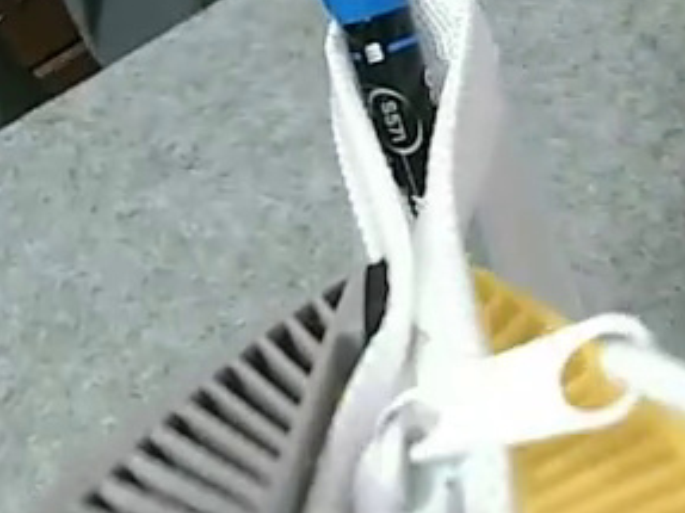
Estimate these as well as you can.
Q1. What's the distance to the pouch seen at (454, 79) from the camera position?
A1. The pouch seen at (454, 79) sits about 13.6 cm away.

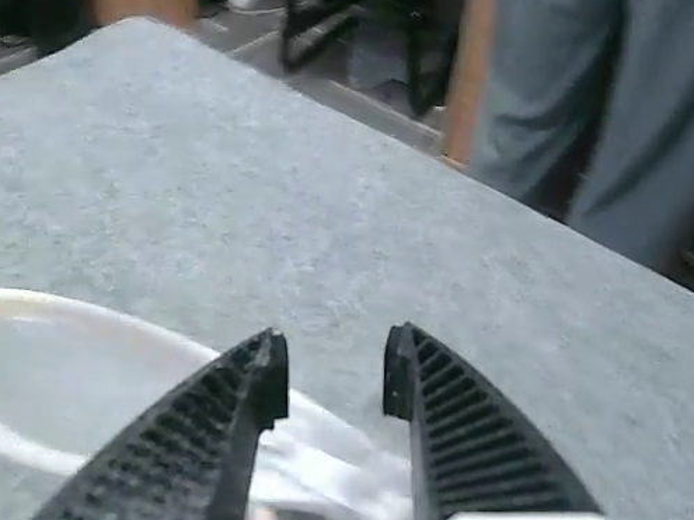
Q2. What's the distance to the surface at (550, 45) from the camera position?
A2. The surface at (550, 45) sits about 77.5 cm away.

